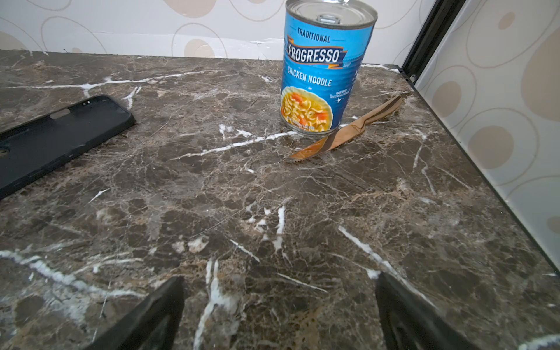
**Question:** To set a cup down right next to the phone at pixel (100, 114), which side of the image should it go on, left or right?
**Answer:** left

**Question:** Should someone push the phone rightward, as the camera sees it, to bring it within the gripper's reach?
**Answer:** yes

